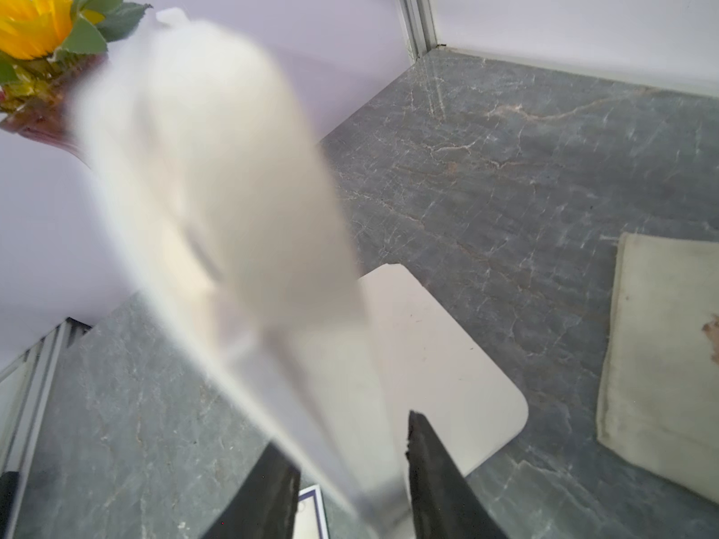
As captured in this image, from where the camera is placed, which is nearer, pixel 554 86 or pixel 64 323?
pixel 554 86

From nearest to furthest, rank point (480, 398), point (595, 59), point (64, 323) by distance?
point (480, 398), point (595, 59), point (64, 323)

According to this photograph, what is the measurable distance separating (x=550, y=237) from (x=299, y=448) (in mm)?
223

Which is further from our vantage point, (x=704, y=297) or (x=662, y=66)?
(x=662, y=66)

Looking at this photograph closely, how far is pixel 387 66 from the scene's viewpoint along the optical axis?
0.485 meters

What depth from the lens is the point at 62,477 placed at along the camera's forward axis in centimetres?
30.2

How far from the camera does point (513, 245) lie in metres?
0.233

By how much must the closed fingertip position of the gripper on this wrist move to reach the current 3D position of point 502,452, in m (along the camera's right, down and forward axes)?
(0.080, 0.046, 0.075)

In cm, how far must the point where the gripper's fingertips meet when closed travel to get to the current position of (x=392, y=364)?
12.9

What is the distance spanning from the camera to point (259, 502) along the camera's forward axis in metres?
0.062

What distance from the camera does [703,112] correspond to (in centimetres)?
22.7

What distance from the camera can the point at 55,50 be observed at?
190 mm

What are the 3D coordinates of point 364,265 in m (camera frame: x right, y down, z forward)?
(0.004, -0.004, 0.283)

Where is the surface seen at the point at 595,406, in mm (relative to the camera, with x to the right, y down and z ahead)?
(125, 68, 166)

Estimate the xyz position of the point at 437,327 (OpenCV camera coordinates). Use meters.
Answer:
(0.057, 0.039, 0.223)

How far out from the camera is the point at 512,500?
0.525 ft

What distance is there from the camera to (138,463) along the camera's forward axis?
0.271 metres

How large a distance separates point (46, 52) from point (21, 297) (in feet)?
1.307

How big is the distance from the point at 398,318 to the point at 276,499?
0.181 meters

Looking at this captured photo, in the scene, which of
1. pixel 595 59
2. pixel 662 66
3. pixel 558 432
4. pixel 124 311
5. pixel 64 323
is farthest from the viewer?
pixel 64 323

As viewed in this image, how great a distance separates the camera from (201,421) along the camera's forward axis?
266 millimetres

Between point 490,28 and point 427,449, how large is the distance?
1.539 feet

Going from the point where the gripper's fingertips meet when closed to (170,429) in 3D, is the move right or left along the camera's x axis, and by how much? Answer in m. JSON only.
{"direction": "left", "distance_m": 0.172}

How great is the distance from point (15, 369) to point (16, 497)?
9.32 inches

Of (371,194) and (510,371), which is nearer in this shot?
(510,371)

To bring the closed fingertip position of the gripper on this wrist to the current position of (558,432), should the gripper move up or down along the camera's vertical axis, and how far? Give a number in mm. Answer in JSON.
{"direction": "down", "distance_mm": 33}

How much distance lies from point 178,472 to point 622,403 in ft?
1.026
